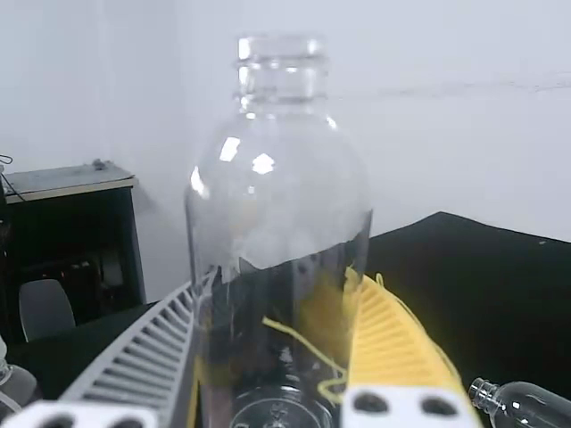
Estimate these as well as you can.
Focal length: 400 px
nearer to lens (the spot at (545,308) / the spot at (74,115)): The spot at (545,308).
3D dist the spot at (74,115) to the spot at (545,308): 1212 mm.
farther target (the spot at (539,265), the spot at (79,86)): The spot at (79,86).
